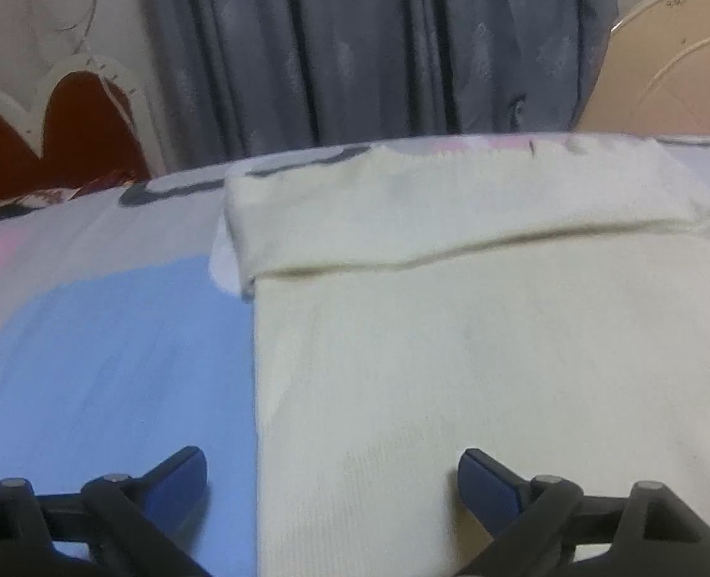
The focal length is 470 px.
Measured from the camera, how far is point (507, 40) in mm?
1058

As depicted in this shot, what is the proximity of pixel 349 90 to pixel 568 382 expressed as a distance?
1.13m

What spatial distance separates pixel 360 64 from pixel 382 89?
0.304 feet

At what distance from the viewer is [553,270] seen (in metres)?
0.24

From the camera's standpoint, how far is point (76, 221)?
0.38 m

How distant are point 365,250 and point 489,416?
13.3 centimetres

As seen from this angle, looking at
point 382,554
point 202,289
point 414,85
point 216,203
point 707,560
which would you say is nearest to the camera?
point 707,560

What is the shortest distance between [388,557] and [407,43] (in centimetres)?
124.6

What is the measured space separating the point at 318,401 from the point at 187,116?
114.4cm

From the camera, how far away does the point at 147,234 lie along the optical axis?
1.093 ft

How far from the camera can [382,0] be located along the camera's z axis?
3.455 ft

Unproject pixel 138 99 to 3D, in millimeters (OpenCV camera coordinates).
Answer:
(-581, -534, 1109)

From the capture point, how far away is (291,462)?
15.8cm

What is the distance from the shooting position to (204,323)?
23.4 centimetres

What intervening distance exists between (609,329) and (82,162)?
136.3 cm

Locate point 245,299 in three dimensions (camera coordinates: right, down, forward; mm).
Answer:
(-59, 5, 246)

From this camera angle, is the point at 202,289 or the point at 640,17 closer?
the point at 202,289

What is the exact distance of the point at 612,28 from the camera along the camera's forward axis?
1018mm

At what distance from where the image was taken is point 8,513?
0.07m

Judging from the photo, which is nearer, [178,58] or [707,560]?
[707,560]

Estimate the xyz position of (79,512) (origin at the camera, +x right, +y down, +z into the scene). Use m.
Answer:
(-0.059, 0.046, 0.078)

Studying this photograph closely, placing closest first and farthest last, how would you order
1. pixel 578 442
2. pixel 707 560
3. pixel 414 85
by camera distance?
pixel 707 560 → pixel 578 442 → pixel 414 85

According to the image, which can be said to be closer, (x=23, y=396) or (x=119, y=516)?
(x=119, y=516)
